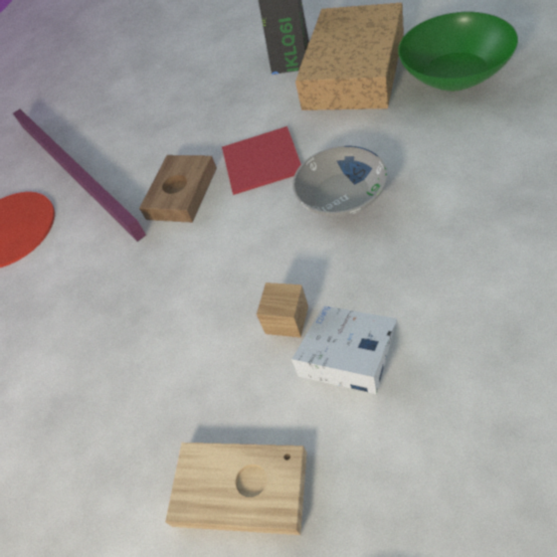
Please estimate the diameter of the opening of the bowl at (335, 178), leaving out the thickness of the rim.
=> About 7.8 cm
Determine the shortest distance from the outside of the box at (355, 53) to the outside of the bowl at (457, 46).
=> About 0.6 cm
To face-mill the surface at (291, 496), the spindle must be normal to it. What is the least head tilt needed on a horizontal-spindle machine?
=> About 90°
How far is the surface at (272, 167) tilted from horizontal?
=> About 0°
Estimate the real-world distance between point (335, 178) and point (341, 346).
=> About 18.1 cm
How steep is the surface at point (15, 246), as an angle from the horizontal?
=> About 0°
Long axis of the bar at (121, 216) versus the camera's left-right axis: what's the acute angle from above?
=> About 50°
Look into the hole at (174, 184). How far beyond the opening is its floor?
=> About 0.8 cm
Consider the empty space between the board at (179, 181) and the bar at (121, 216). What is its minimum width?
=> About 1.0 cm
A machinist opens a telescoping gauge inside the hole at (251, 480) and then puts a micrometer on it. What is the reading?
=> About 2.1 cm
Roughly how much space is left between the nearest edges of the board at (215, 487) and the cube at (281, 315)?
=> About 8.8 cm
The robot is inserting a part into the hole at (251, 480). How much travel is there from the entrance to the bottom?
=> About 0.4 cm
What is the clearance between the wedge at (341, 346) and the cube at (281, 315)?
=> About 0.8 cm
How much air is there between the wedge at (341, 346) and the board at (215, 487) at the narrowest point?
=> About 5.1 cm
